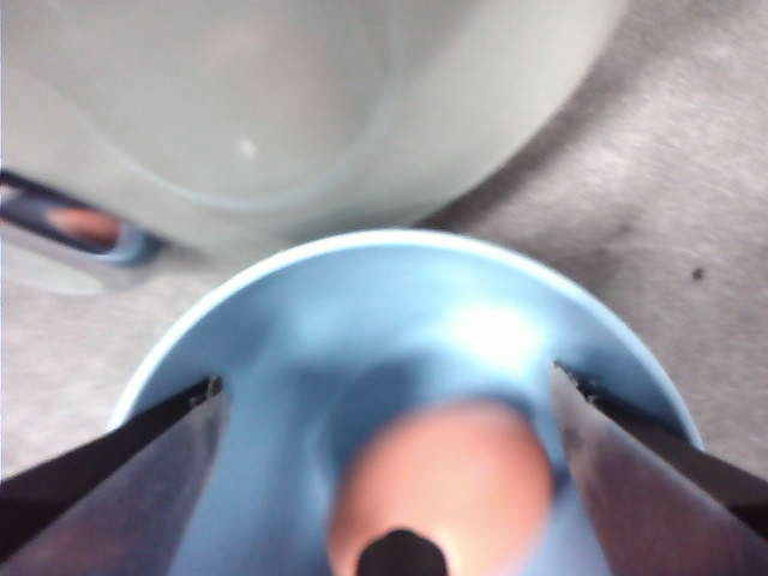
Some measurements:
fingertips to the egg @ [444, 480] under 0.5 inches?

No

